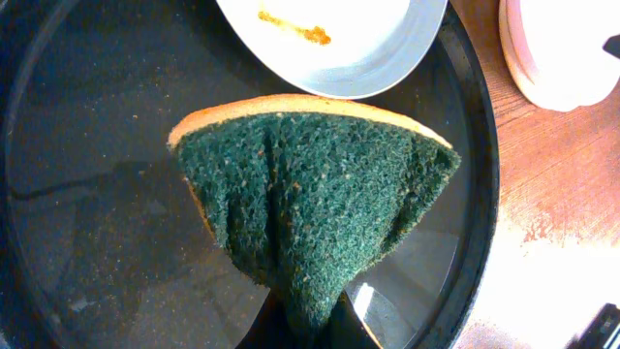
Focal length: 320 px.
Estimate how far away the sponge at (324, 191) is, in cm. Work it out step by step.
Physical size ≈ 4.8 cm
Opposite edges: (242, 116), (389, 252)
Size in the image = √((389 − 242)² + (252 − 116)²) = 200 px
Distance from the camera = focal length × physical size ÷ size in the image = 320 × 4.8 ÷ 200 = 7.7 cm
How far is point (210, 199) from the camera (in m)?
0.072
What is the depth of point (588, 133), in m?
0.425
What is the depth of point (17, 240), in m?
0.140
